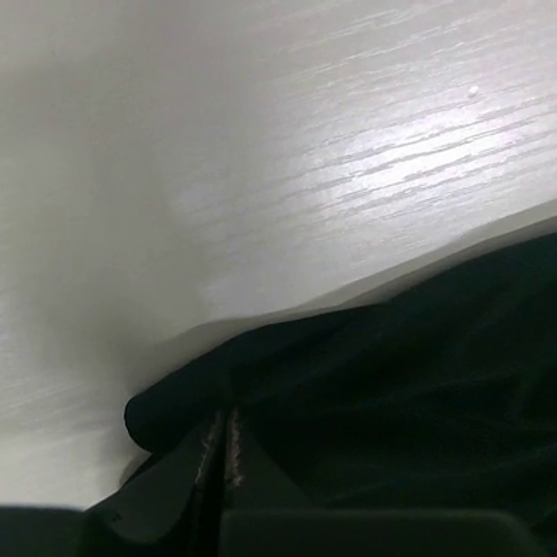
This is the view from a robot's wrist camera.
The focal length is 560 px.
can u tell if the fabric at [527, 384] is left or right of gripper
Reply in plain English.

Hmm, right.

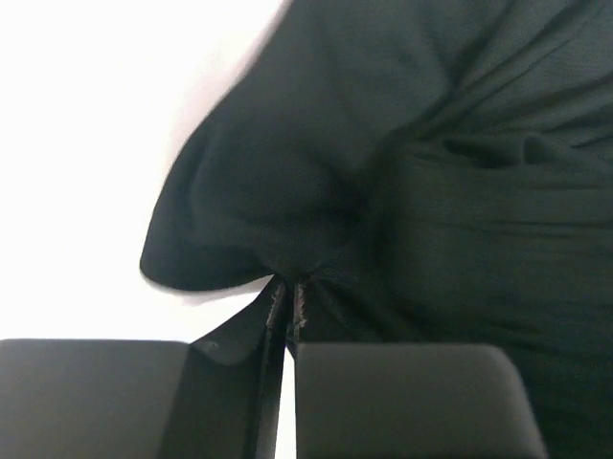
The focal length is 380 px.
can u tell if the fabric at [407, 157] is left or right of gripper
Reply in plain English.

Hmm, right.

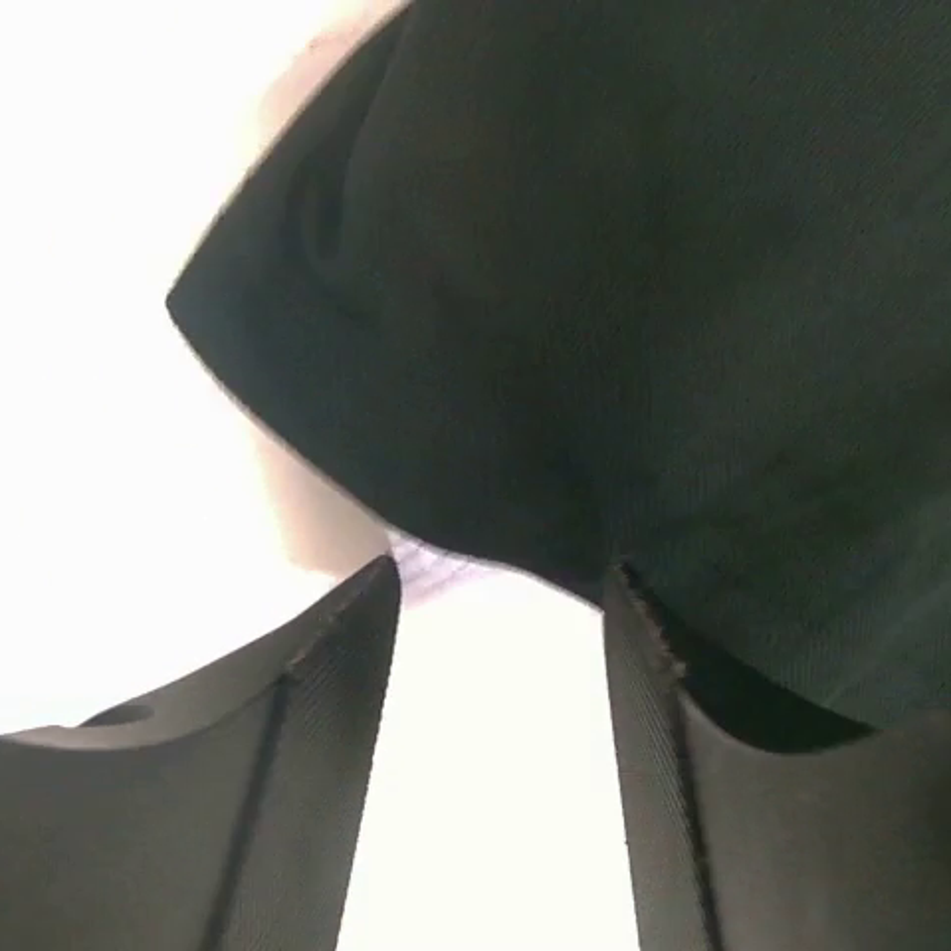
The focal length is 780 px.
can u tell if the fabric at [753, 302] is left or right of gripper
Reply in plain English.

Hmm, right.

